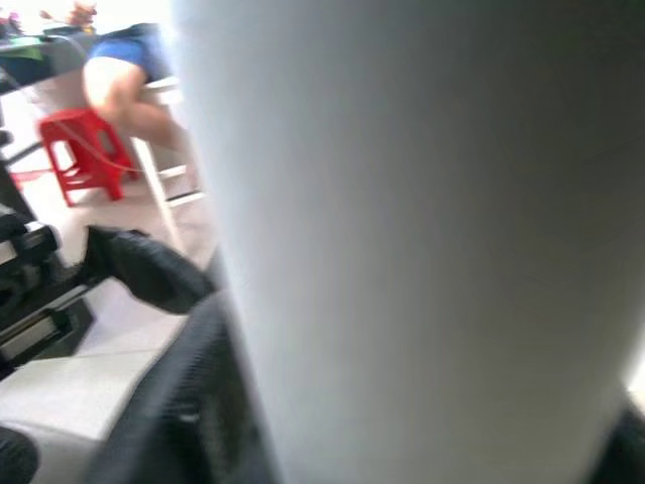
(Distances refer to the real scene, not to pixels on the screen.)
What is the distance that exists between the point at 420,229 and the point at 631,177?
26 millimetres

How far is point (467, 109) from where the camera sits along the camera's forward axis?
0.04 m

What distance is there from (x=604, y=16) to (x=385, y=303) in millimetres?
38

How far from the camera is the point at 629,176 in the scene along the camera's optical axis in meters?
0.05

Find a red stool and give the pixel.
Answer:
(82, 152)

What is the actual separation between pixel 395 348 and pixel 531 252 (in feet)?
0.07

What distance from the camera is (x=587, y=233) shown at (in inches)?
1.98

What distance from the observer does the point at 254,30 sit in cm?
4.1

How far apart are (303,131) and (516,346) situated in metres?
0.04

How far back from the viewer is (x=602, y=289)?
0.06m

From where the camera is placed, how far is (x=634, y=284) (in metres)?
0.06

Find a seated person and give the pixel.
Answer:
(130, 82)

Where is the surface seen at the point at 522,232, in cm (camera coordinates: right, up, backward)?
(2.4, 0.1, -4.9)

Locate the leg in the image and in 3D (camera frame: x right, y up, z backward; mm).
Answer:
(424, 242), at (12, -1, -49)

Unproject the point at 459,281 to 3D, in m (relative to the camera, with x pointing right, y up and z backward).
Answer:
(0.018, -0.006, -0.052)

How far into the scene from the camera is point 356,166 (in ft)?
0.15

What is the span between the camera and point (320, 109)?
1.73 inches
